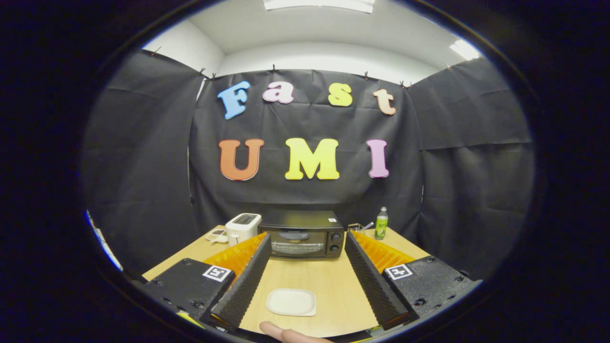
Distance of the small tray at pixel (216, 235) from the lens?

67.5 centimeters

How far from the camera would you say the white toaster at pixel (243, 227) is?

55.8 centimeters

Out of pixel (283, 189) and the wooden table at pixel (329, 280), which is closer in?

the wooden table at pixel (329, 280)

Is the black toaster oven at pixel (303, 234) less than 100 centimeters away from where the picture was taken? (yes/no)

yes

